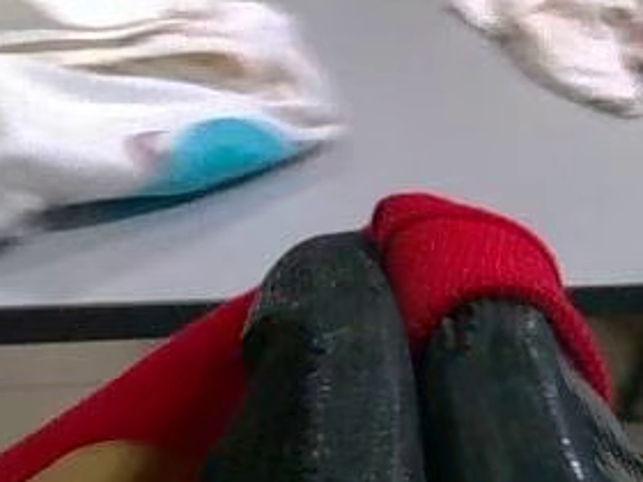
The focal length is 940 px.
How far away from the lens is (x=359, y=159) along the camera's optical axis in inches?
17.00

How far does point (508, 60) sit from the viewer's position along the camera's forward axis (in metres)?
0.60

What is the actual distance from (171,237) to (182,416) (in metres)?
0.25

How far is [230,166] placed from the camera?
1.225 feet

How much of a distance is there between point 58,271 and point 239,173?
0.10 meters

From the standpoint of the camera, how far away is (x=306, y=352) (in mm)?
68

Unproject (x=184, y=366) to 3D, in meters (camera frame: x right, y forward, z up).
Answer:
(-0.014, 0.097, -0.013)

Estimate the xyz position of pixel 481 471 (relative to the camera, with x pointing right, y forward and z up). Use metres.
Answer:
(0.010, 0.061, -0.015)

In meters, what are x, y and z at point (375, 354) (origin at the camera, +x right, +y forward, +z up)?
(0.004, 0.069, -0.008)

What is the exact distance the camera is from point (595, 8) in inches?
26.72

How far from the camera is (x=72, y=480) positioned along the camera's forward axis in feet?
0.31

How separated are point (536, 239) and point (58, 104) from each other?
11.01 inches

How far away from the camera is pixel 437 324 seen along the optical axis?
0.246ft

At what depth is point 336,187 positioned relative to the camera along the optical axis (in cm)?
40.3

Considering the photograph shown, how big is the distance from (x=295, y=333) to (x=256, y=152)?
1.034 ft

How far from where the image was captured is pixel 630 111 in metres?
0.55
